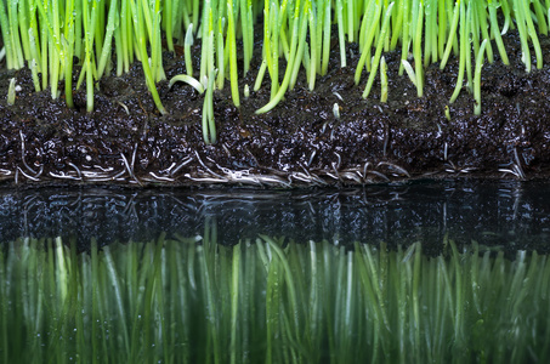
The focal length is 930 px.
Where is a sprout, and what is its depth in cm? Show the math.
Location: (478, 78)
Opposite edges: (476, 114), (485, 39)
Apparent size = √((485 - 476)² + (114 - 39)²) = 76 px
Physical size ≈ 2.5 cm
Distance from the camera = focal length · physical size / apparent size = 930 · 2.5 / 76 = 30.6 cm
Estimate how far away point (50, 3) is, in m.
0.309
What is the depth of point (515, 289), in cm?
22.5
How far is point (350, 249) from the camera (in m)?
0.250
